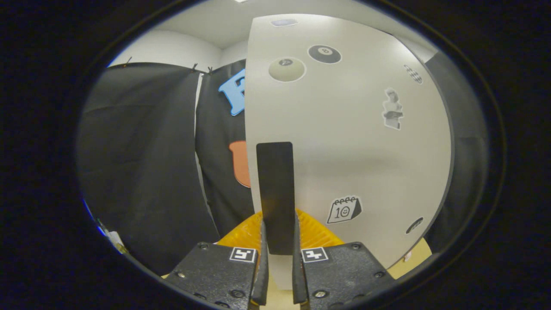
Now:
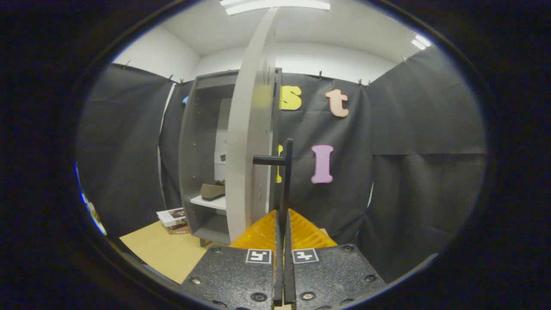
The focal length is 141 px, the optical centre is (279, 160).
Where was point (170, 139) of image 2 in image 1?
[208, 137]
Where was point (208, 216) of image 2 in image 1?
hidden
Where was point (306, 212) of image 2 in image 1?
hidden
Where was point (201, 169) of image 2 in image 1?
hidden
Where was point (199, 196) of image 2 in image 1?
hidden
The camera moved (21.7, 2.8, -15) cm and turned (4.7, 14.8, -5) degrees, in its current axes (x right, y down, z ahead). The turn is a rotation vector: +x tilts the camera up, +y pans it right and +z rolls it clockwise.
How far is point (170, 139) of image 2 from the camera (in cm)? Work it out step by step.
Match in image 1: (208, 137)
Lens distortion: too large to triangulate
Estimated depth ~ 92.3 cm
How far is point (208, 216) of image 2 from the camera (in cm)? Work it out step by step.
Match in image 1: hidden, so can't triangulate
Estimated depth ~ 65.4 cm
